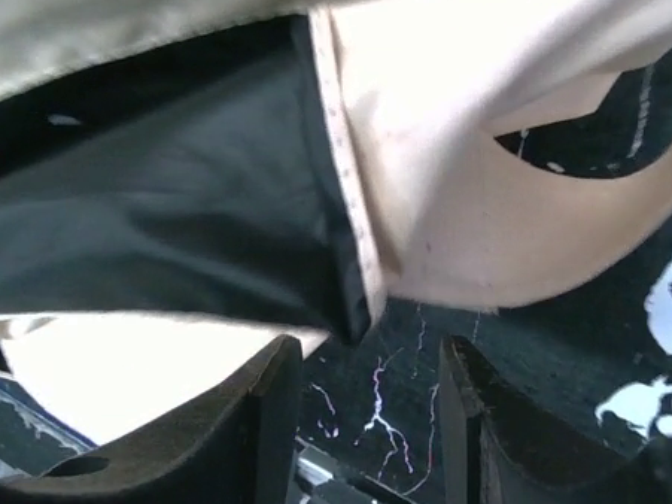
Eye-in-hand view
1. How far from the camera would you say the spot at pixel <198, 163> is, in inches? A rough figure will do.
5 in
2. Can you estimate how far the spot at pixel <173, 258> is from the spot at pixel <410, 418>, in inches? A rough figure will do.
5 in
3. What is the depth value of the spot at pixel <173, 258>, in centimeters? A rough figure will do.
12 cm
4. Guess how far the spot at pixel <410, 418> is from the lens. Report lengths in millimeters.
217 mm
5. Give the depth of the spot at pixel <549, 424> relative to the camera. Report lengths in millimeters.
88 mm
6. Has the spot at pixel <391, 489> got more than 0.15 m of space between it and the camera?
yes
